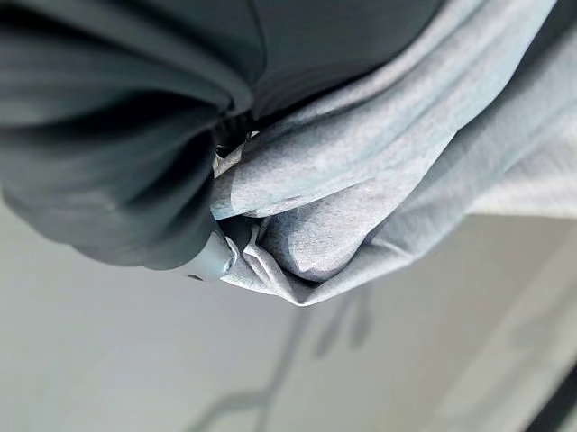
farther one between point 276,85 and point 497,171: point 497,171
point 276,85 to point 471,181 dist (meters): 0.12
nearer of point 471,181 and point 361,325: point 471,181
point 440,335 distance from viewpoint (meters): 0.46
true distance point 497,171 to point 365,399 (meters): 0.42
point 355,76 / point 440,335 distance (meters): 0.49
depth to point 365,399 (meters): 0.44
